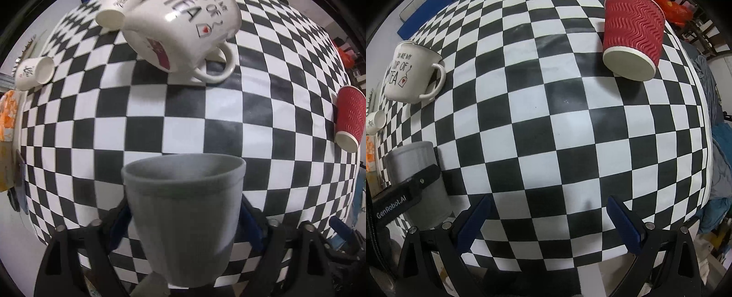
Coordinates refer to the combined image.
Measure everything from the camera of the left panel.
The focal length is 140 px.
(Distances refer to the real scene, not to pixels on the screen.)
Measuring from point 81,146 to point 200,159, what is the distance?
0.475ft

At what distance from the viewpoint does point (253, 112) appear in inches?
5.53

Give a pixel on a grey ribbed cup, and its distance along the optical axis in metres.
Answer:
(183, 212), 0.063 metres

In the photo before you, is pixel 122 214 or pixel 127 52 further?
pixel 127 52

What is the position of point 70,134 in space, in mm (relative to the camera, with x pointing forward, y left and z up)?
(142, 154, 27)

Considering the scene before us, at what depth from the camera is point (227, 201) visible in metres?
0.071

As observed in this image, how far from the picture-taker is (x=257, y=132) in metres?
0.141

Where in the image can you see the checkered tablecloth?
[183, 127]

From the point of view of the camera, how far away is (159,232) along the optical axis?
2.68 inches

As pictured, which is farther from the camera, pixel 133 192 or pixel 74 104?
pixel 74 104

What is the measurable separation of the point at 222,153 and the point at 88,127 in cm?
16.0

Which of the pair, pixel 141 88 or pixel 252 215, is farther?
pixel 141 88

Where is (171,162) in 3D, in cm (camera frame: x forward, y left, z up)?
(13.3, 1.2, -0.7)

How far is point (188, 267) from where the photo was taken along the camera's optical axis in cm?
7.1

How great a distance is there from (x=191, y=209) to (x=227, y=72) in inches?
5.67

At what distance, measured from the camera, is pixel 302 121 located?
0.140 meters

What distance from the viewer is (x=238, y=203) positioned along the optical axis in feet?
0.273

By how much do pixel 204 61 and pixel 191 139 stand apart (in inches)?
3.70

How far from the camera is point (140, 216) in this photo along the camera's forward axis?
73 millimetres
